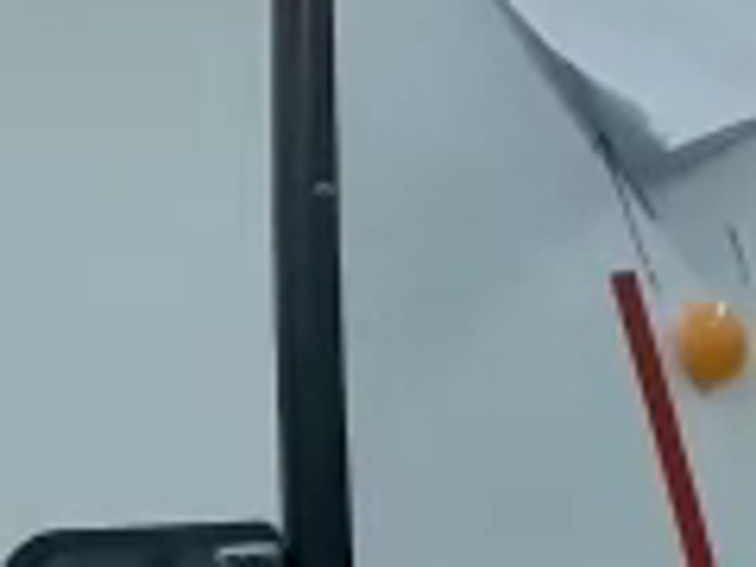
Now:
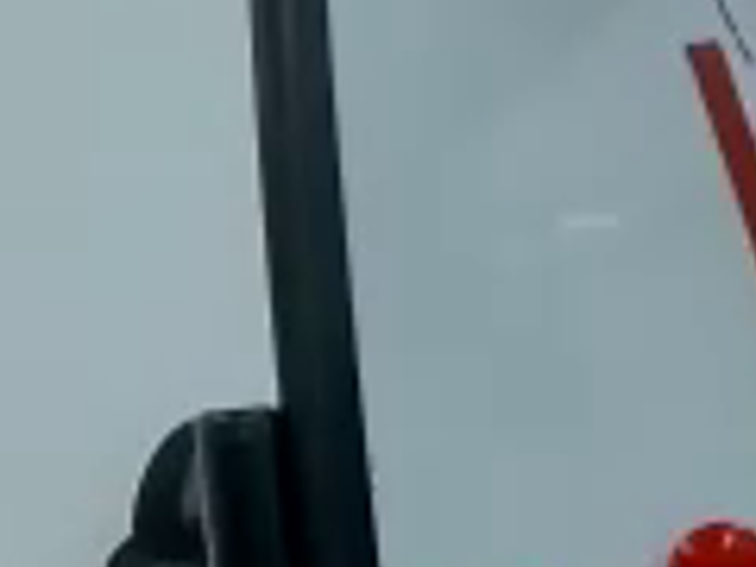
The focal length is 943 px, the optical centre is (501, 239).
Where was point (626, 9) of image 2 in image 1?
[568, 245]
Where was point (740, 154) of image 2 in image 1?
[647, 361]
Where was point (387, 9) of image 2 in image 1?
[386, 230]
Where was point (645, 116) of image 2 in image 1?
[577, 330]
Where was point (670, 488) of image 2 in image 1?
out of view
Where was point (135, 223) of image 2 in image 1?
out of view
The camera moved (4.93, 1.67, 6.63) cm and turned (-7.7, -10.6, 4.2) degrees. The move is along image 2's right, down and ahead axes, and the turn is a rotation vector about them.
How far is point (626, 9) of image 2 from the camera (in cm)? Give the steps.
Same point in image 1: (568, 245)
Lens distortion: small
With the camera's turn undone = (568, 245) rotated by (7.7, 10.6, -4.2) degrees = (745, 104)
Shift in x = 745 - 626 = 119 px
Pixels from centre = 745 - 501 = 244 px
Depth = (focal length × move right - pixels from centre × move ahead) / shift = (943 × 4.93 - 244 × 6.63) / 119 = (4648.99 - 1617.72) / 119 = 3031.27 / 119 = 25.5 cm
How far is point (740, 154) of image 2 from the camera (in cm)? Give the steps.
Same point in image 1: (647, 361)
Lens distortion: small
With the camera's turn undone = (647, 361) rotated by (7.7, 10.6, -4.2) degrees = (836, 218)
Shift in x = 836 - 740 = 96 px
Pixels from centre = 836 - 501 = 335 px
Depth = (focal length × move right - pixels from centre × move ahead) / shift = (943 × 4.93 - 335 × 6.63) / 96 = (4648.99 - 2221.05) / 96 = 2427.94 / 96 = 25.3 cm
